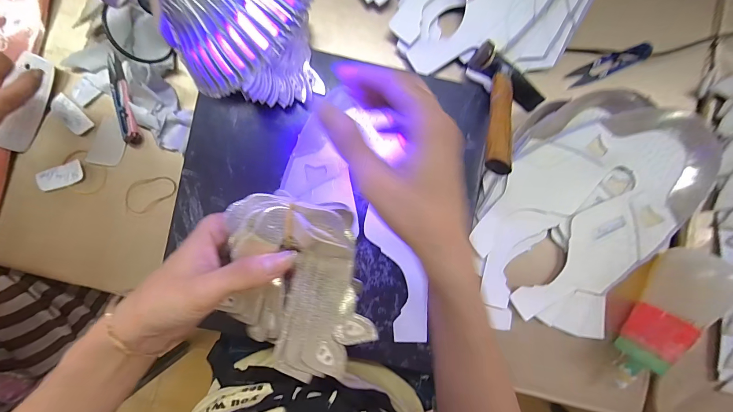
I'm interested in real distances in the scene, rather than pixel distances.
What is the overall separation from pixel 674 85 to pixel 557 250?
245mm

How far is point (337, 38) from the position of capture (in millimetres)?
368

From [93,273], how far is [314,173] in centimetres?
26.6

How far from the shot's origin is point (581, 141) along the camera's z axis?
33.7 cm

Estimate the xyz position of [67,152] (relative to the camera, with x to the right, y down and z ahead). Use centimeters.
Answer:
(-32.5, -5.8, 34.7)

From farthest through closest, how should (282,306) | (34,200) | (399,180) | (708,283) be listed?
(34,200) → (708,283) → (282,306) → (399,180)

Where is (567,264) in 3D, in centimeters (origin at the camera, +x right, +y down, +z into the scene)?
(22.2, 6.5, 35.3)

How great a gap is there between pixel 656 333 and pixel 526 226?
0.157m

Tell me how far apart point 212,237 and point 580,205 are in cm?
36.8

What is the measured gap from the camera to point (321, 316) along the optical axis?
0.692ft

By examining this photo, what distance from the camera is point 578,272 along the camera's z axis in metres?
0.351

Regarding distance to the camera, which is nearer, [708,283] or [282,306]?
[282,306]

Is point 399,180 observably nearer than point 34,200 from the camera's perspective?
Yes

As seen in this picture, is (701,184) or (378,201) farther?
(701,184)

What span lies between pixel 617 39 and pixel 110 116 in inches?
22.99

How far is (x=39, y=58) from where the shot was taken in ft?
1.121

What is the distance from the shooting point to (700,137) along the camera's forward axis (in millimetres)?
320

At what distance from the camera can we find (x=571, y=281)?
1.156 ft

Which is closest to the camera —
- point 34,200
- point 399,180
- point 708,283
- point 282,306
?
point 399,180

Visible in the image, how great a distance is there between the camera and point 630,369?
1.077 ft

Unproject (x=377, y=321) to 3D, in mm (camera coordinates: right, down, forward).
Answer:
(11, 119, 329)

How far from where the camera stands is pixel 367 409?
0.318 metres

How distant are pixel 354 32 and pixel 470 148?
0.190 m
